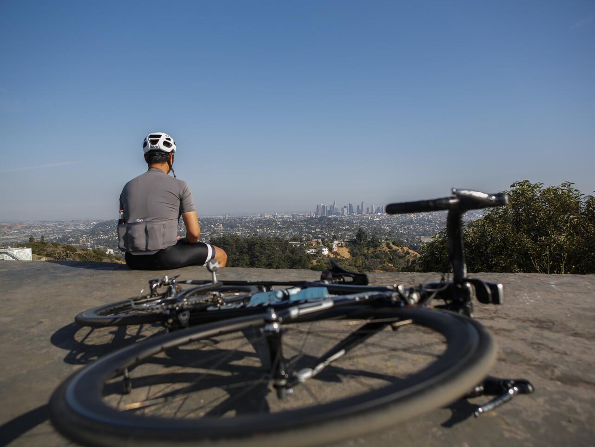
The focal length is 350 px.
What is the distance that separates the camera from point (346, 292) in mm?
2102

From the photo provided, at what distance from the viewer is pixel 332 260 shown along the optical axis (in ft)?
8.88

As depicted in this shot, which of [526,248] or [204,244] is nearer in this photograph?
[204,244]

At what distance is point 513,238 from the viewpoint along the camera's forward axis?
10016 mm

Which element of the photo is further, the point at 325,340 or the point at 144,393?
the point at 325,340

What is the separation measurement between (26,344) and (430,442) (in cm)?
277

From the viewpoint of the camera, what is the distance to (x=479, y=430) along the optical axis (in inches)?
57.5

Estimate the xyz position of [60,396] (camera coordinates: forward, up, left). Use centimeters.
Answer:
(116, -57, 78)

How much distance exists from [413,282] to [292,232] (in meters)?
49.2

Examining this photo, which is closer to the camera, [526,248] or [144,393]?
[144,393]

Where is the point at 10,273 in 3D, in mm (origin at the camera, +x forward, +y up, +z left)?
(5119, -732, 4179)

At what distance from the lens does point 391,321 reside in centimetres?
169

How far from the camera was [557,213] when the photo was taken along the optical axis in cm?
963

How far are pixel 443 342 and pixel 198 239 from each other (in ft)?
12.8

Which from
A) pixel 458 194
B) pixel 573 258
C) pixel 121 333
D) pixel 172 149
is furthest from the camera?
pixel 573 258

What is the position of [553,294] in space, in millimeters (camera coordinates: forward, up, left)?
(3321, -676, -2416)

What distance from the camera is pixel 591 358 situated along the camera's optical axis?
2025 mm

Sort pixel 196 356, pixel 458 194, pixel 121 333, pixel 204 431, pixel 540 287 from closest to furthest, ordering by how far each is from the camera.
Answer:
pixel 204 431 < pixel 458 194 < pixel 196 356 < pixel 121 333 < pixel 540 287

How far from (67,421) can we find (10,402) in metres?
1.19

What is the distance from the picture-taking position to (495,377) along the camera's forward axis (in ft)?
5.68

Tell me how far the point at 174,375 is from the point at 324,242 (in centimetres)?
3737

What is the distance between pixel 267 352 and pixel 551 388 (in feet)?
4.83

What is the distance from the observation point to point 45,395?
184 centimetres
